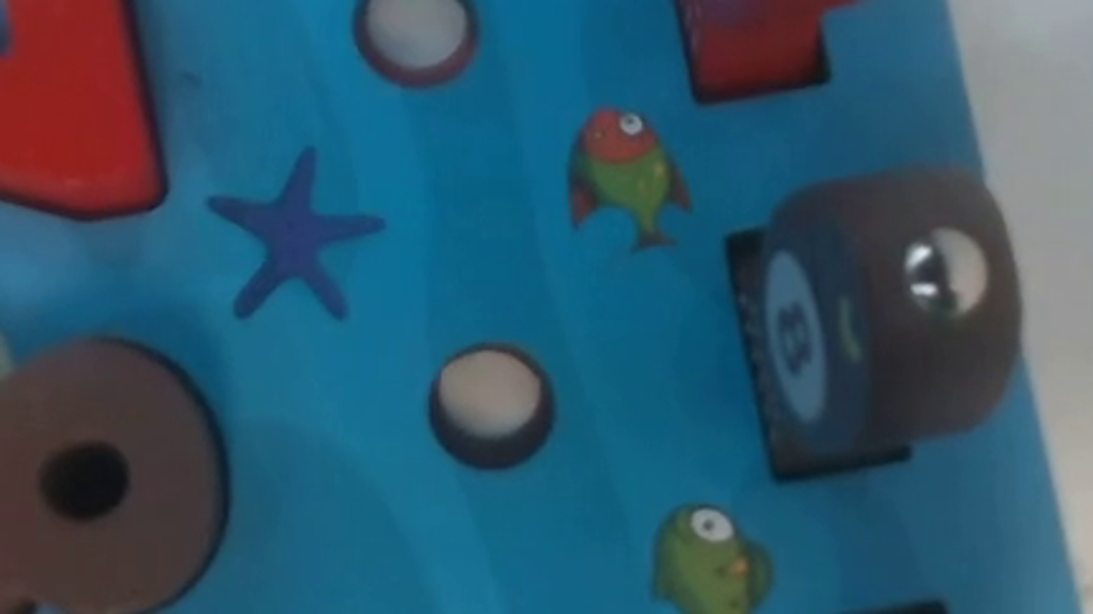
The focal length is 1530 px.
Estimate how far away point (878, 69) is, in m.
0.154
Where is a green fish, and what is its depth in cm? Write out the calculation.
Position in the image: (711, 574)
Edges: (655, 593), (767, 593)
Apparent span = 767 − 655 = 112 px
Actual span ≈ 1.1 cm
Distance = focal length × actual span / apparent span = 1530 × 1.1 / 112 = 15.0 cm
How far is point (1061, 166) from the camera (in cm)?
15.9
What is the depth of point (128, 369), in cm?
14.0
